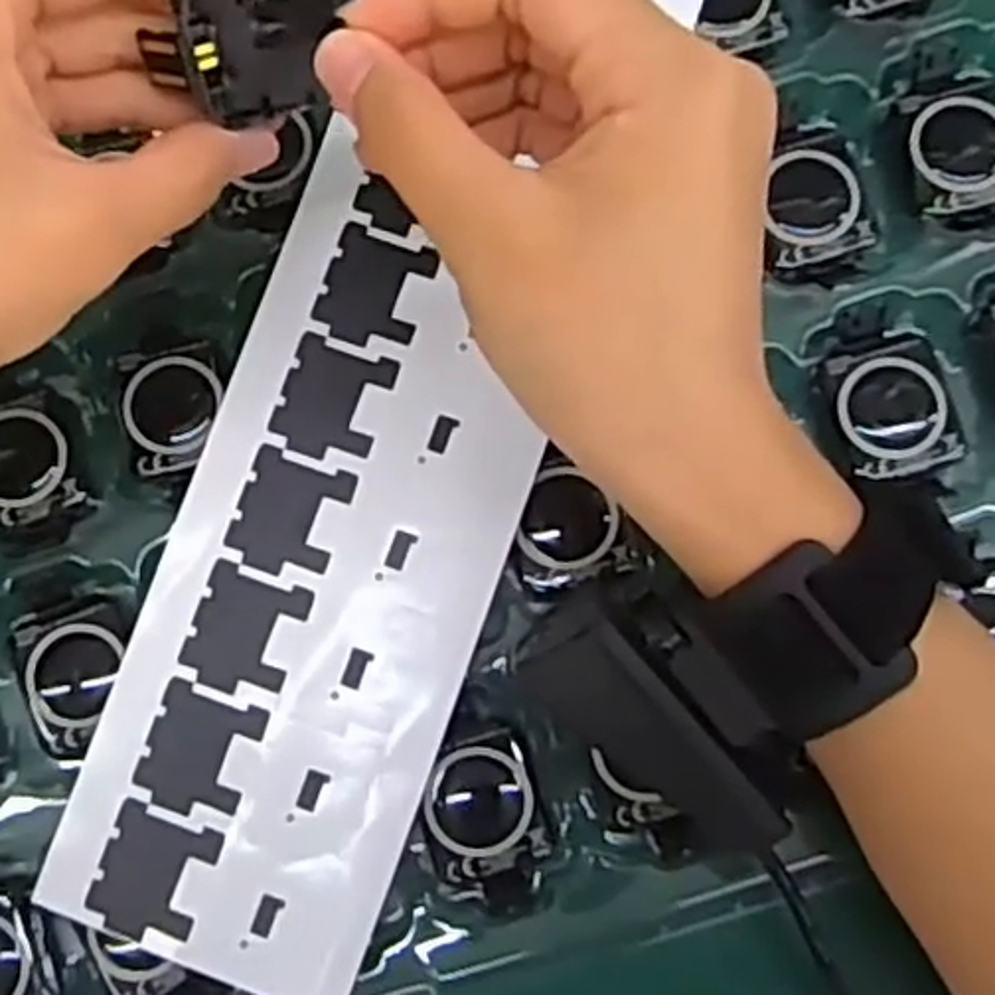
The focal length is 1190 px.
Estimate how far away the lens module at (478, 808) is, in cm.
31.4
